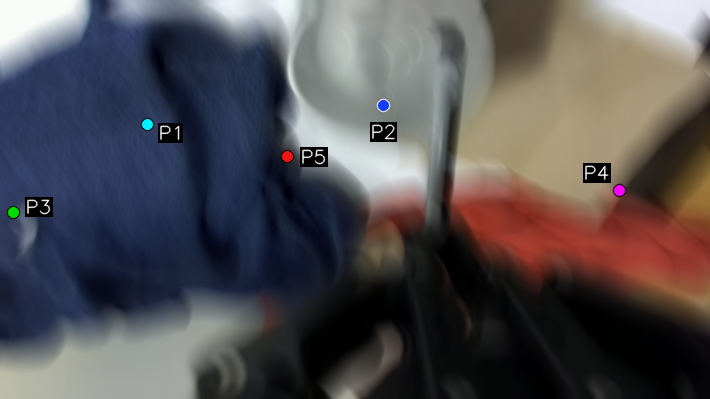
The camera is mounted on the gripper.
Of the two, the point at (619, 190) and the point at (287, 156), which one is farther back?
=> The point at (619, 190).
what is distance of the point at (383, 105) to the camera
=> ~31.8 cm.
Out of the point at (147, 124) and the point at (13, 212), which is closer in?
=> The point at (147, 124).
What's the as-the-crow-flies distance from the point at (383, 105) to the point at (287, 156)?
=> ~13.4 cm.
